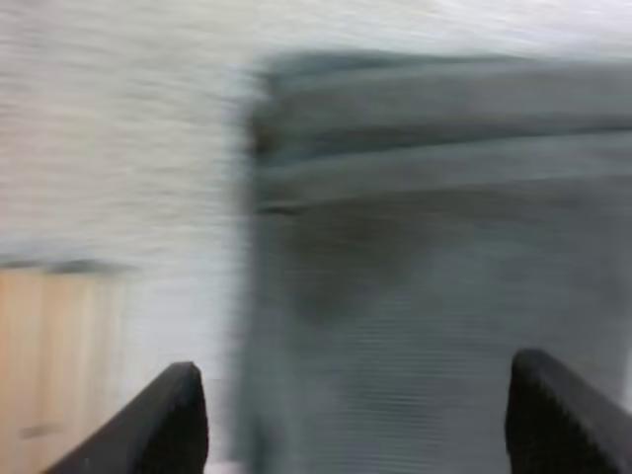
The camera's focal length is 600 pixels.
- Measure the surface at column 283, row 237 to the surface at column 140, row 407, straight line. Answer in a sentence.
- The surface at column 140, row 407 lies at a distance from the surface at column 283, row 237 of about 0.130 metres.
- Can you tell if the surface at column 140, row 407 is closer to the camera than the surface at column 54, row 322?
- Yep.
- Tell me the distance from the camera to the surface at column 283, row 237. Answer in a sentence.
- The surface at column 283, row 237 sits 0.211 metres from the camera.
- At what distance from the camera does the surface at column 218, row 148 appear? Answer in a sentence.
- The surface at column 218, row 148 lies at roughly 0.214 metres from the camera.
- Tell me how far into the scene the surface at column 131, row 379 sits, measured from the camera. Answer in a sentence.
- The camera sees the surface at column 131, row 379 at a depth of 0.232 metres.
